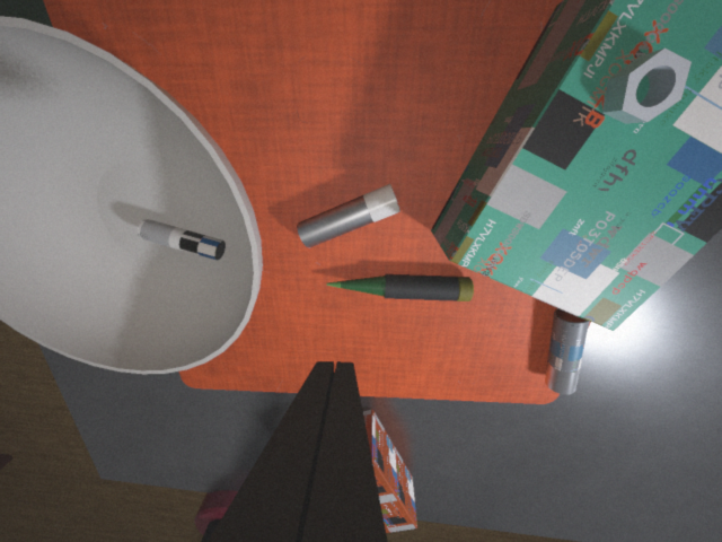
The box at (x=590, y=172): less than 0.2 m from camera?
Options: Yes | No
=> Yes
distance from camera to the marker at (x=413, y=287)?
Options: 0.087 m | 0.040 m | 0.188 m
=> 0.188 m
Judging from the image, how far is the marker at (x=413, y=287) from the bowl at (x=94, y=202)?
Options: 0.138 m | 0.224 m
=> 0.224 m
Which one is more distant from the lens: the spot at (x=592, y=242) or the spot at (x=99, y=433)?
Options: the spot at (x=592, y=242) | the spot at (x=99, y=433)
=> the spot at (x=99, y=433)
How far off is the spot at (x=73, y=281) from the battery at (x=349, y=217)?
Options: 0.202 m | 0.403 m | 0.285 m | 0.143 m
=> 0.202 m
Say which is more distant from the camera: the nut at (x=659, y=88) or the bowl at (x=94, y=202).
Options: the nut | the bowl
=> the bowl
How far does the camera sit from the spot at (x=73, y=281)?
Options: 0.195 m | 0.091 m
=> 0.195 m
